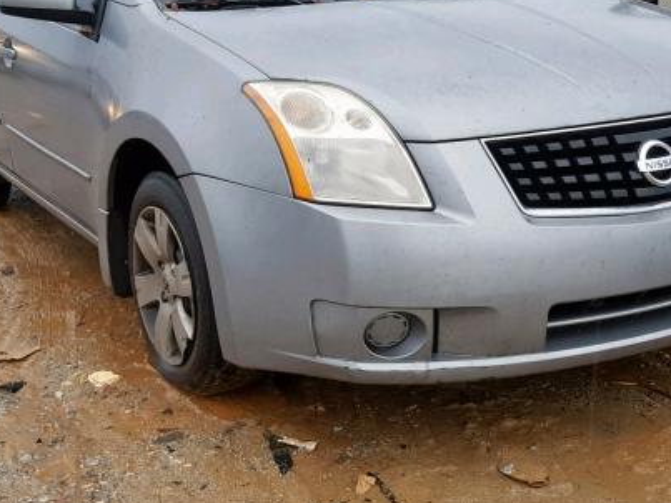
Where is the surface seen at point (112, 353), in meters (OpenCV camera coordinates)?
(-0.78, 0.36, 3.82)

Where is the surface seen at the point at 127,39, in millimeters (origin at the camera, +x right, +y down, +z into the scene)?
(-659, -672, 3409)

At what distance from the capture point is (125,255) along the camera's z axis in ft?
12.0

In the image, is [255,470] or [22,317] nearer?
[255,470]

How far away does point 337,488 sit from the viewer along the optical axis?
2904mm

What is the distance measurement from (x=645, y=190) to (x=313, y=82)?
35.0 inches

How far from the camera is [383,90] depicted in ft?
9.19

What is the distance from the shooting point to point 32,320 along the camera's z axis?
4.21 metres

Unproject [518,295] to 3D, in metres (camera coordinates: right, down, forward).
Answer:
(0.44, 0.11, 2.67)

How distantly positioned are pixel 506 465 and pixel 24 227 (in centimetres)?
335

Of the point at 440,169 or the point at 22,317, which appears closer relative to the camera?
the point at 440,169

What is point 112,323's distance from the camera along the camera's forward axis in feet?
13.5

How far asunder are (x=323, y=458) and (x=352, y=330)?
50cm

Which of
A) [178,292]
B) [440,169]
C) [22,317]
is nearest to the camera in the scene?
[440,169]

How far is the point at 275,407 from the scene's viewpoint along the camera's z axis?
3.35 meters

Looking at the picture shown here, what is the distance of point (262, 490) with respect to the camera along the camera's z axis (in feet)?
9.50

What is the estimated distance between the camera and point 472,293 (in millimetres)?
2654

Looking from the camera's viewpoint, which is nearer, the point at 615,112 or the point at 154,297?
the point at 615,112

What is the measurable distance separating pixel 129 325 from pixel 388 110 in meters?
1.75

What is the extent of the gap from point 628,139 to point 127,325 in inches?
81.8

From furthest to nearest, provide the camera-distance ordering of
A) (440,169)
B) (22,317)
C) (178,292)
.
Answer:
(22,317), (178,292), (440,169)

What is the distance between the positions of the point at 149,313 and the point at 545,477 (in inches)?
54.2

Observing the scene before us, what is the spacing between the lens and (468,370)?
2.76 metres
